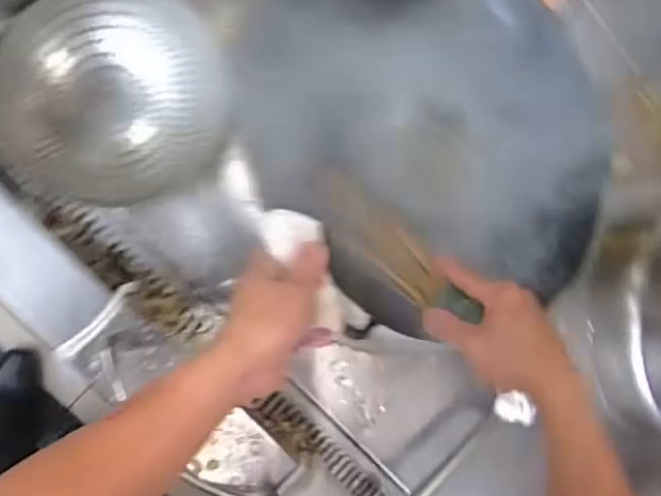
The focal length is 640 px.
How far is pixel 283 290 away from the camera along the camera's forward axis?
463 millimetres

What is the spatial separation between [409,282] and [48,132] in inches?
14.70

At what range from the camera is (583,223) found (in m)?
0.710

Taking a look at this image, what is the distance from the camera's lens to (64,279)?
1.885 feet

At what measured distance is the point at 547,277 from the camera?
68.1 centimetres

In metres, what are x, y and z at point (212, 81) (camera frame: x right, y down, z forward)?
(-0.113, -0.168, 0.618)

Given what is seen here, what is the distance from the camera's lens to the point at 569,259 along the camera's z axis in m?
0.698

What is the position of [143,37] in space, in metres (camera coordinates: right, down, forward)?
(-0.181, -0.217, 0.605)

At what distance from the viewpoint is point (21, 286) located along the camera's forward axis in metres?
0.557

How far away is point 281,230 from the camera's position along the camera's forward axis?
0.517m

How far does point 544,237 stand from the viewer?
0.678m

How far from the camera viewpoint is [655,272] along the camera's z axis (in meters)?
0.859

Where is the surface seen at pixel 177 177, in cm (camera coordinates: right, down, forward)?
(-15.2, -7.2, 62.4)

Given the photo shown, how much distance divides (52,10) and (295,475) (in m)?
0.556
